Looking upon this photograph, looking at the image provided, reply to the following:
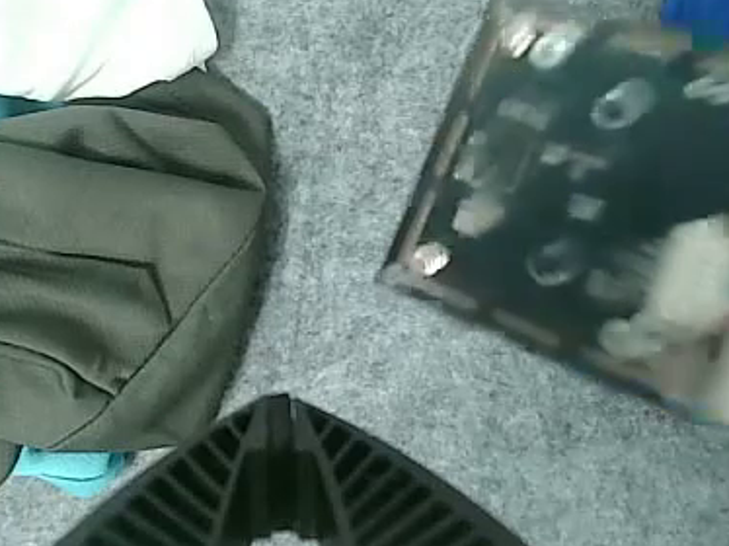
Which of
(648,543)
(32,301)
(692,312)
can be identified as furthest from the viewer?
(648,543)

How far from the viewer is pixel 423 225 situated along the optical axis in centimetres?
10.3

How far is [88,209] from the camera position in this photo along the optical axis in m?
0.23

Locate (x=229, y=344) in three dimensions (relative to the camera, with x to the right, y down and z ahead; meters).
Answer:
(-0.039, 0.020, 0.251)

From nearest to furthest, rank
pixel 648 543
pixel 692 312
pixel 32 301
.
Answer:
1. pixel 692 312
2. pixel 32 301
3. pixel 648 543

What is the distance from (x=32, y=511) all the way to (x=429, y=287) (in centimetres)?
21.1

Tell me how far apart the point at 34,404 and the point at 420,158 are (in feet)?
0.41

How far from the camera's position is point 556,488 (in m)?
0.25

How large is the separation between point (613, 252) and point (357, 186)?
0.556ft

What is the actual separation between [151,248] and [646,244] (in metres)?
0.17

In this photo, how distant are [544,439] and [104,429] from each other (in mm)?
122

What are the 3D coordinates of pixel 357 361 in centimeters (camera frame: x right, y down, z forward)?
(-0.2, 2.6, 25.7)

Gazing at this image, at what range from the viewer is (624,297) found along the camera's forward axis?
9.2 centimetres

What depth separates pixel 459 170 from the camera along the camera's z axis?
0.335 feet

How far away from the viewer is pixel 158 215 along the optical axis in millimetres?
233

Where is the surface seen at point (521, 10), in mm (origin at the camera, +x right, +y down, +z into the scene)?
(18, -30, 102)

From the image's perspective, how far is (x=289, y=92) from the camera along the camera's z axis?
26.1 cm

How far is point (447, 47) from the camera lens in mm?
256

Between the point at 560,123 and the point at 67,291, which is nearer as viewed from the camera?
the point at 560,123

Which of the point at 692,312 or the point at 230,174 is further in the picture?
the point at 230,174

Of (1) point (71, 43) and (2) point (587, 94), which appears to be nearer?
(2) point (587, 94)

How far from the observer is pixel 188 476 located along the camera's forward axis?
110 mm

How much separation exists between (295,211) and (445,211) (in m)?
0.16
